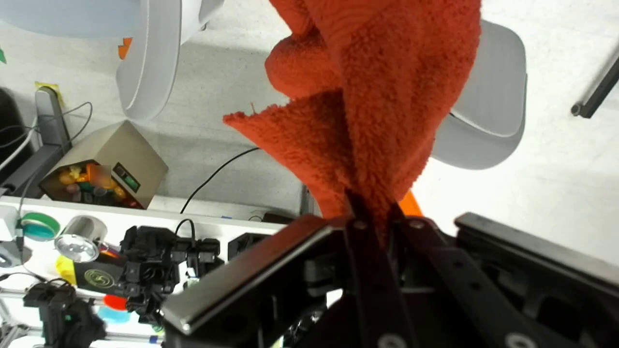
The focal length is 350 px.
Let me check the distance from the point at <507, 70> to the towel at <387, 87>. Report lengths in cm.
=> about 35 cm
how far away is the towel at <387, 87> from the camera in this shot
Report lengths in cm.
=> about 15 cm
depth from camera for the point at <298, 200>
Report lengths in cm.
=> about 158 cm
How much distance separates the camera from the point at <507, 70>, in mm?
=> about 419 mm
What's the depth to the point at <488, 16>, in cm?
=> about 114 cm
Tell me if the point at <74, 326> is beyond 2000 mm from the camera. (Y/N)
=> N
